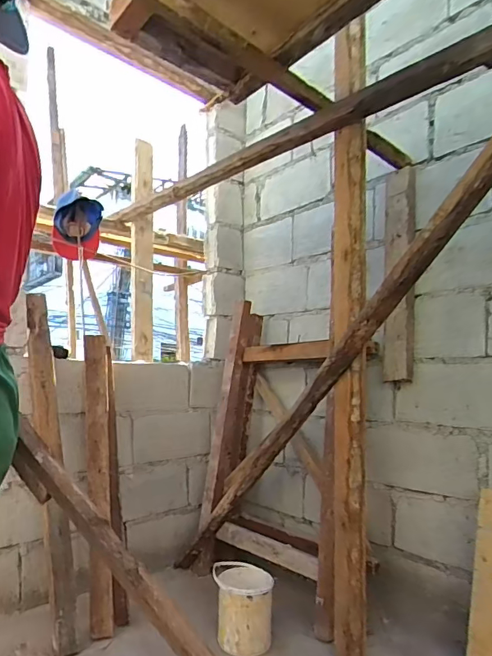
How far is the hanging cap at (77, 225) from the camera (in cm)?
176.4
